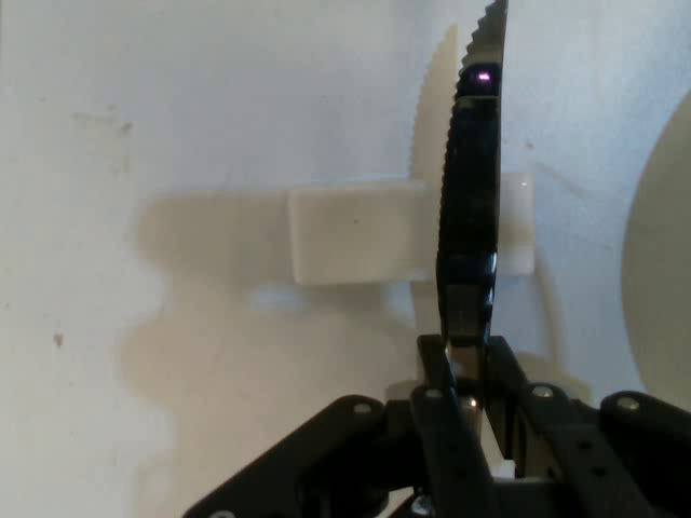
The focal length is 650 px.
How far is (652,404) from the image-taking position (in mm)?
134

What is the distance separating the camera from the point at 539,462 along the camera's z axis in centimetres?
11.9

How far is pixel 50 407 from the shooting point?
0.763 feet

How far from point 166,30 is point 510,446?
0.531 ft

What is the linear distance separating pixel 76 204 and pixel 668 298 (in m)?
0.196

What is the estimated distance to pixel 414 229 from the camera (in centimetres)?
20.6

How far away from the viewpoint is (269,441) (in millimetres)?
228

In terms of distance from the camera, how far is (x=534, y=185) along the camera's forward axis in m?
0.209

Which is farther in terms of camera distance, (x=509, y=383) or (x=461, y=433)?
(x=509, y=383)

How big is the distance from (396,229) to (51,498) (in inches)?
6.24

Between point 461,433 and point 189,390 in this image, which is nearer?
point 461,433

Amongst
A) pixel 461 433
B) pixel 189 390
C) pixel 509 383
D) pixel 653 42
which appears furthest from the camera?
pixel 189 390

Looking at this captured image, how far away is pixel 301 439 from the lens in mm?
122

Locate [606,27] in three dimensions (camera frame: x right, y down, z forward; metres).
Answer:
(0.079, -0.070, 0.200)

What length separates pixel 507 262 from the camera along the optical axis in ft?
0.659

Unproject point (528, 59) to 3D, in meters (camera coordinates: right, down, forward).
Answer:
(0.056, -0.062, 0.204)

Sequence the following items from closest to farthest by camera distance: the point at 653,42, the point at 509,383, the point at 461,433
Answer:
1. the point at 461,433
2. the point at 509,383
3. the point at 653,42

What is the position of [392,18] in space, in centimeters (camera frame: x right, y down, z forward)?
(1.4, -7.5, 20.5)

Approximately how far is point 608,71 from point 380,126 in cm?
7.1

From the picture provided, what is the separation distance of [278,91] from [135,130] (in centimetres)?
4.9

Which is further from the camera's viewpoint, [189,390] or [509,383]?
[189,390]

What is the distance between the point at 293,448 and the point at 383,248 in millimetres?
97

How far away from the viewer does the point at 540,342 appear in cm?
21.5
